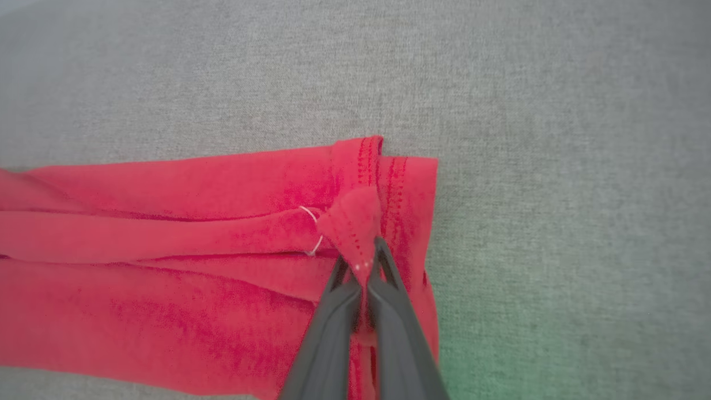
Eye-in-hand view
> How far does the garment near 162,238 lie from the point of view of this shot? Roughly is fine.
5 in
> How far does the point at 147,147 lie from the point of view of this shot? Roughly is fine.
6 in
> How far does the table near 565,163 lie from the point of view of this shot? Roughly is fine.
5 in
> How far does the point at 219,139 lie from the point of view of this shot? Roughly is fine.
6 in
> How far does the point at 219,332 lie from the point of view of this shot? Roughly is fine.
5 in
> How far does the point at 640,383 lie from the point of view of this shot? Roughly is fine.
4 in
